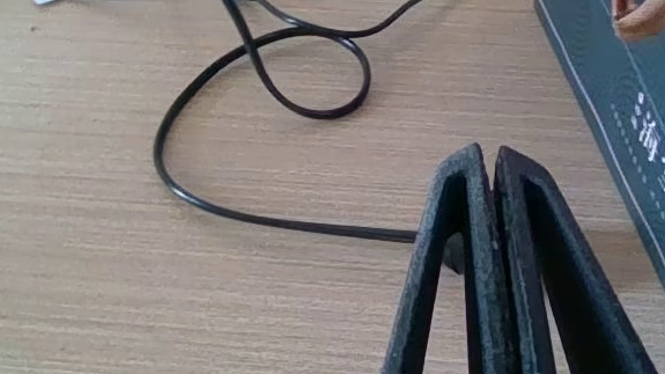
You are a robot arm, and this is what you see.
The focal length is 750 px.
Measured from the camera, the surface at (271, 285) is 26.5 centimetres away.
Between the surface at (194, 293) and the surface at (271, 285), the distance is 2.6 centimetres.
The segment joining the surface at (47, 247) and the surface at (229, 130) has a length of 8.5 centimetres.
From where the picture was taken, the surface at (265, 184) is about 30.0 centimetres away.
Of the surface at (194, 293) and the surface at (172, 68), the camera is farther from the surface at (172, 68).
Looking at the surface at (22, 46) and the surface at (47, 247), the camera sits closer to the surface at (47, 247).
